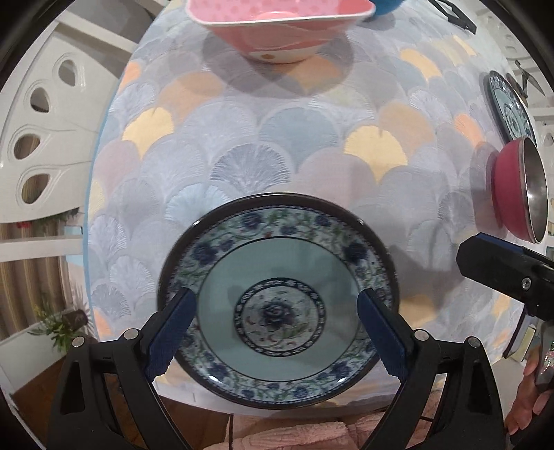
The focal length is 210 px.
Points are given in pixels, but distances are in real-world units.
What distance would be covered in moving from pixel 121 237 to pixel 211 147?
146 mm

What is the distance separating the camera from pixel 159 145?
0.630 feet

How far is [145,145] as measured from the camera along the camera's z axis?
0.193 metres

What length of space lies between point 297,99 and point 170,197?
162 millimetres

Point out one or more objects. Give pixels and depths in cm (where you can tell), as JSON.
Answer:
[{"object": "pink square bowl", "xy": [277, 27]}, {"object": "patterned tablecloth", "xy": [277, 145], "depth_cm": 18.7}, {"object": "red steel-lined bowl", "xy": [519, 187]}, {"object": "blue floral plate", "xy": [277, 307]}]

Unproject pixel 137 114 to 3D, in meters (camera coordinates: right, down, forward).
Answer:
(-0.164, -0.143, 0.190)

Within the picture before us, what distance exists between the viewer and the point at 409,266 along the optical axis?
0.189 metres

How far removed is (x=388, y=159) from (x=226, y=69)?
0.199 m

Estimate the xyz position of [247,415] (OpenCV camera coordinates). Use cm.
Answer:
(-3.4, 23.9, 20.1)

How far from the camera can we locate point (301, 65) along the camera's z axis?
17.7 centimetres

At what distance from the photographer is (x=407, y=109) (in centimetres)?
17.6

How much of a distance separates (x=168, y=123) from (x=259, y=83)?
10.6 cm

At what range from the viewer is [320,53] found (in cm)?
17.4

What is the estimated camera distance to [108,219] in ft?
0.662

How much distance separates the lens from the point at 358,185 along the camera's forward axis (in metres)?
0.186
